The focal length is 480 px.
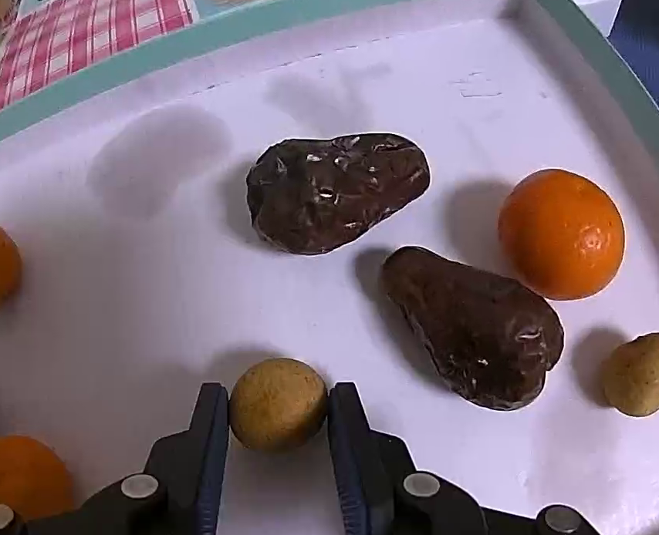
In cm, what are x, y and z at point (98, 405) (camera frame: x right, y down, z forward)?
(-7.4, 4.5, 13.5)

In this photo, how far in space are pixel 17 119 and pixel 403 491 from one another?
19.4 cm

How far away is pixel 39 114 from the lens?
0.163m

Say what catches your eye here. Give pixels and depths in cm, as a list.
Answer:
- small tan round fruit [276,404]: 11.1 cm
- tray [352,1]: 16.5 cm

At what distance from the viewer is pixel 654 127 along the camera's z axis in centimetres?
13.4

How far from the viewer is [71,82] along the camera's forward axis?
157mm

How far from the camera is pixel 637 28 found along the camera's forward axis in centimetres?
19.3

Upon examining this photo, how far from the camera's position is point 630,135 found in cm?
14.6

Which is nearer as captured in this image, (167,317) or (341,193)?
(341,193)

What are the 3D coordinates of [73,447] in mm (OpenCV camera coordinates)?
(-82, 60, 131)

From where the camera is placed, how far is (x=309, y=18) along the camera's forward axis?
167 millimetres

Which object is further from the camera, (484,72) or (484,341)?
(484,72)

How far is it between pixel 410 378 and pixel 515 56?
0.139 meters

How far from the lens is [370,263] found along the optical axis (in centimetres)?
14.7

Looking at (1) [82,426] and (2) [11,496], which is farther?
(1) [82,426]

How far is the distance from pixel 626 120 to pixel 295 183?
12.8 cm

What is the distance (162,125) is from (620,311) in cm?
18.1

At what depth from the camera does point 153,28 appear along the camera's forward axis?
198mm
